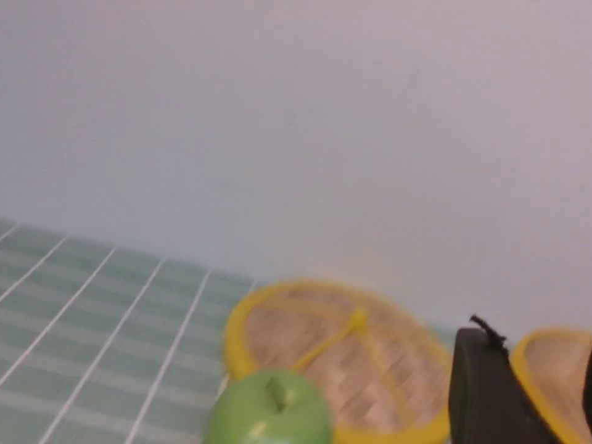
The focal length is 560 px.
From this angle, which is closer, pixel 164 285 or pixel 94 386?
pixel 94 386

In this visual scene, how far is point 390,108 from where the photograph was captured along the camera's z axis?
0.46 m

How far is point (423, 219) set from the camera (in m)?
0.50

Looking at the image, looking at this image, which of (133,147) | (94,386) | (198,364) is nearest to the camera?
(94,386)

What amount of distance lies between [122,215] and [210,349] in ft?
0.54

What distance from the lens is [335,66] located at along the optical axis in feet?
1.49

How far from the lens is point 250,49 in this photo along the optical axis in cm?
45.5

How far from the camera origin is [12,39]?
473 millimetres

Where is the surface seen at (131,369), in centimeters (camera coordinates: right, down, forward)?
(-11.8, 10.6, 40.8)

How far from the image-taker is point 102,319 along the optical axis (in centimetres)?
44.9

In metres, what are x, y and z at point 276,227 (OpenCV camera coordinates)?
(-0.018, 0.006, 0.522)

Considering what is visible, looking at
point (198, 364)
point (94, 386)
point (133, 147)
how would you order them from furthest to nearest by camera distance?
point (133, 147)
point (198, 364)
point (94, 386)

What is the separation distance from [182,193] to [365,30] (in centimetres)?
21.6

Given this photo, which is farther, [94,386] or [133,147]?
[133,147]

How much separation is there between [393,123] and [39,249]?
33.3cm

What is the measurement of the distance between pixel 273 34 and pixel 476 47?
0.16 metres

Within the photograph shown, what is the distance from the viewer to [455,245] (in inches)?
20.13

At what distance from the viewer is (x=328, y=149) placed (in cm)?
48.4

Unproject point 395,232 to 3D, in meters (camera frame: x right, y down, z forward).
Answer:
(0.092, 0.009, 0.512)

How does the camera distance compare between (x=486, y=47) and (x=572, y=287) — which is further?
(x=572, y=287)

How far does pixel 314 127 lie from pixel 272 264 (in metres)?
0.14

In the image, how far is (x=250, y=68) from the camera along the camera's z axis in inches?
18.16

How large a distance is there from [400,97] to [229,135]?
150 millimetres
